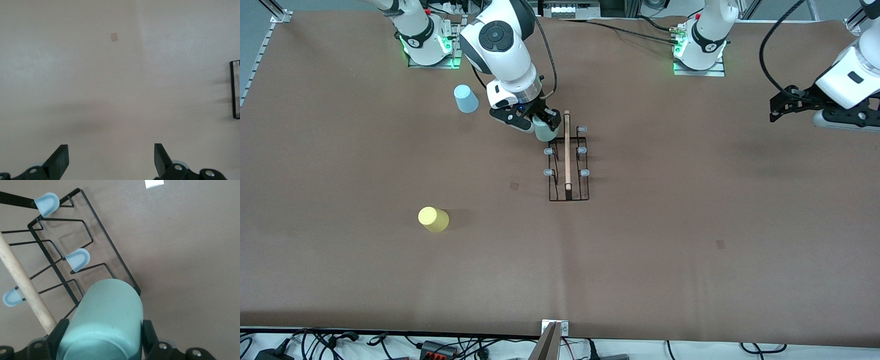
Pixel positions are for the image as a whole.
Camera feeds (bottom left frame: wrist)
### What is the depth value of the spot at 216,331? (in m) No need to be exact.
0.33 meters

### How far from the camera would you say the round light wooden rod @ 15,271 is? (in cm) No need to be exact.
15 centimeters

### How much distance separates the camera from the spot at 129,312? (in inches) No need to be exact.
6 inches

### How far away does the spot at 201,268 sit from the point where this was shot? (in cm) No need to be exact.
31 centimeters

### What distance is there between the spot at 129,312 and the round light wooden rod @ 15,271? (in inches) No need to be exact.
4 inches

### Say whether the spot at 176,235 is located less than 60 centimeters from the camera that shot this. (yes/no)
yes

